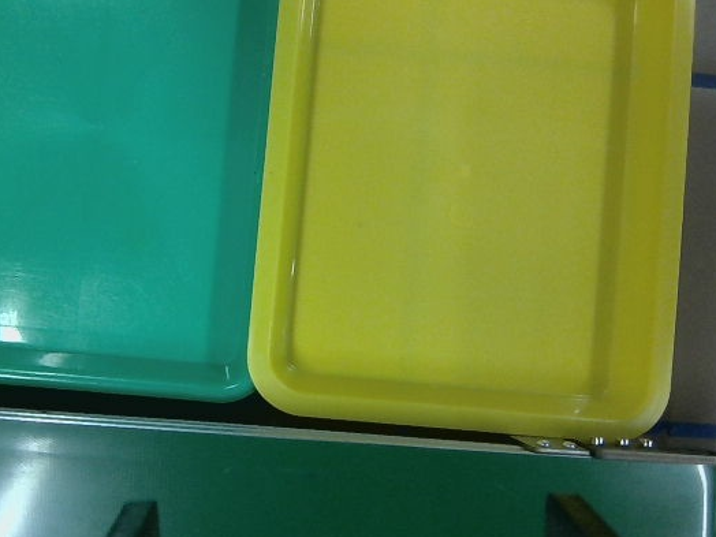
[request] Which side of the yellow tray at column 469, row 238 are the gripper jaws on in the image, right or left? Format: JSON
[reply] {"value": "left"}
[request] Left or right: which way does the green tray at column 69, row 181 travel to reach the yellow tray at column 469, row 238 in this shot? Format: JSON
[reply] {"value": "right"}
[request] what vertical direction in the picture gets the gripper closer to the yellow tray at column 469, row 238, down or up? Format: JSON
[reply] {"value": "up"}
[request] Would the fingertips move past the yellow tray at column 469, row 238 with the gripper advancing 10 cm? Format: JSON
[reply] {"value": false}
